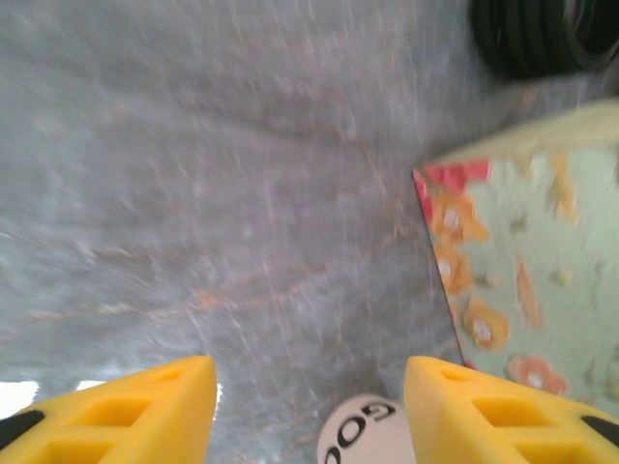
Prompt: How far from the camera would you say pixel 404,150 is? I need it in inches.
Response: 9.5 in

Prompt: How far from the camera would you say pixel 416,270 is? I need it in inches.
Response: 9.8 in

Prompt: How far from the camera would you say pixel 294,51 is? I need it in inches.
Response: 8.1 in

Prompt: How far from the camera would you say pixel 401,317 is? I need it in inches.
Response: 9.8 in

